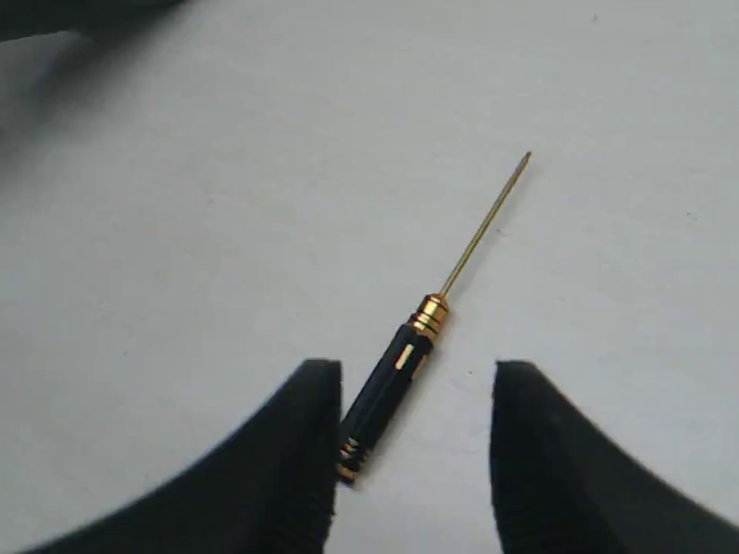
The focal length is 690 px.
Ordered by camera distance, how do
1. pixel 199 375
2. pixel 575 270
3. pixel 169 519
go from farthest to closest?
pixel 199 375 → pixel 575 270 → pixel 169 519

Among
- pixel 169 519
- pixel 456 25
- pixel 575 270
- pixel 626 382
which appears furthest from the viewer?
pixel 456 25

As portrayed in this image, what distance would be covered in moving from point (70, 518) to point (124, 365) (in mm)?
78

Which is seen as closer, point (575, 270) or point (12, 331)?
point (575, 270)

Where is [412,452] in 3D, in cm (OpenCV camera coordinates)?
(1.8, 7.4, 29.0)

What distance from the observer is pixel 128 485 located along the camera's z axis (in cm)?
34.2

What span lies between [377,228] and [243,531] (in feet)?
0.948

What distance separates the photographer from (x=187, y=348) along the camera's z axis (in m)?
0.366

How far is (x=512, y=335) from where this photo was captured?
11.59 inches

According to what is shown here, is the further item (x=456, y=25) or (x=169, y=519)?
(x=456, y=25)

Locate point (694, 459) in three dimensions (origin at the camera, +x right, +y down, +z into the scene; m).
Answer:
(0.117, 0.066, 0.245)

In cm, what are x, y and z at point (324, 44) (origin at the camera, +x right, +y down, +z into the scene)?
(-2.8, -14.6, 43.1)

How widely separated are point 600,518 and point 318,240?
0.988 ft

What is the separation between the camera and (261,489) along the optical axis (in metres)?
0.076

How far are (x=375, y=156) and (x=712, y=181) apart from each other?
16.8 cm

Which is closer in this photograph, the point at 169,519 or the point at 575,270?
the point at 169,519

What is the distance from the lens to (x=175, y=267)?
1.301 ft

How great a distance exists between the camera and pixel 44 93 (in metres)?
0.537

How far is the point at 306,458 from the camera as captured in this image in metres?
0.091

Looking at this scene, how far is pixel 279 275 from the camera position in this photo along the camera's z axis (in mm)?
362

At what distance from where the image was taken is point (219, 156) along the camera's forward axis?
0.424m

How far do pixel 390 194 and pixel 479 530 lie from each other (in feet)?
0.557

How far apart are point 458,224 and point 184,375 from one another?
159 mm
